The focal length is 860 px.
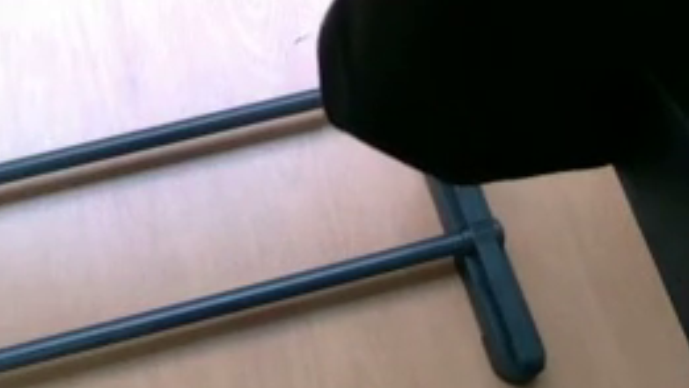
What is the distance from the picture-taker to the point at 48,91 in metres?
0.844

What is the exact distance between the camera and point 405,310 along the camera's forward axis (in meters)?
0.837

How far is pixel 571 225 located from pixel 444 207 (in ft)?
0.417

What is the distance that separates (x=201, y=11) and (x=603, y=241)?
1.537ft

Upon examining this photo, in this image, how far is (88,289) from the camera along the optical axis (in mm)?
795

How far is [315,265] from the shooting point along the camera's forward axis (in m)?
0.840

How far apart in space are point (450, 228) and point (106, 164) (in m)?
0.342

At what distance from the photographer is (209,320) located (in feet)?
2.647

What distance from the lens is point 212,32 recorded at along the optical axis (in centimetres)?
89.5

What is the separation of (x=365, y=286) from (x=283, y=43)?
0.878ft

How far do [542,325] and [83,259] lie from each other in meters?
0.438

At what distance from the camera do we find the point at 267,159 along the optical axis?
864mm

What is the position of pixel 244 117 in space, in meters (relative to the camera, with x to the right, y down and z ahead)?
(-0.102, -0.077, 0.857)

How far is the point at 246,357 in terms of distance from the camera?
80.1cm

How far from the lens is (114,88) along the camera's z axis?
857 mm

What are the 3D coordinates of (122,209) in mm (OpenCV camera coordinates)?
(-217, 16, 823)

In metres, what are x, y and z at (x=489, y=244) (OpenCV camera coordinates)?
(0.133, 0.046, 0.841)

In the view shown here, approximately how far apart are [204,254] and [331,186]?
144 millimetres
